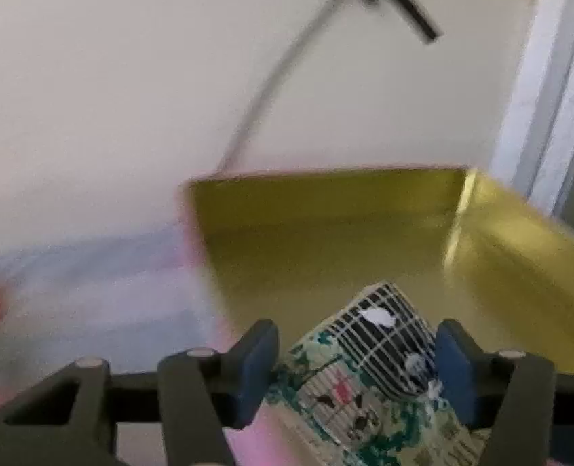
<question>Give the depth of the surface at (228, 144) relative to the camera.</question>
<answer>0.432 metres.</answer>
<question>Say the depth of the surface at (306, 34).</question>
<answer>0.409 metres.</answer>
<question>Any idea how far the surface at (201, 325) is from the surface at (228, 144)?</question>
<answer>0.163 metres.</answer>
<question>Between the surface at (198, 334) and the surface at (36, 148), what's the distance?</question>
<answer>0.190 metres.</answer>
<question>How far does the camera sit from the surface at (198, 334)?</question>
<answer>0.344 metres.</answer>
